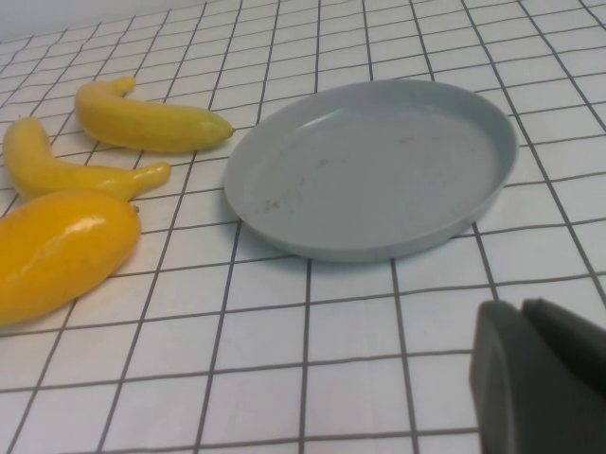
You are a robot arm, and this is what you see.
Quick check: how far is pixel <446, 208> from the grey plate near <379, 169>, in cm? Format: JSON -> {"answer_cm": 6.2}
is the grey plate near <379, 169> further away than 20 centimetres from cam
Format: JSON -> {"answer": true}
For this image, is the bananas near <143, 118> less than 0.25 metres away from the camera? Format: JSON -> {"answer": false}
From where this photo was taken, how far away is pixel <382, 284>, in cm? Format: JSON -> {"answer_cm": 31.4}
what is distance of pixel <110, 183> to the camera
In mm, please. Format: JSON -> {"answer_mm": 404}
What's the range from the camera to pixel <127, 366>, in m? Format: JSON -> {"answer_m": 0.308}
